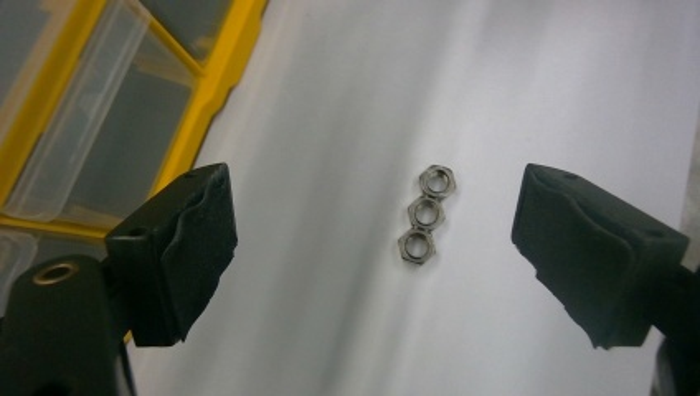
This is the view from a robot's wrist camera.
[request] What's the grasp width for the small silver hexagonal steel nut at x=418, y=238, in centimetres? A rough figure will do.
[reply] about 2 centimetres
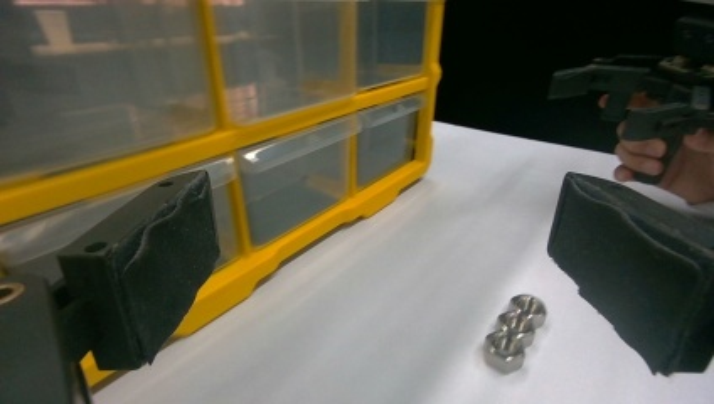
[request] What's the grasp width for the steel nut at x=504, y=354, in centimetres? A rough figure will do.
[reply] about 2 centimetres
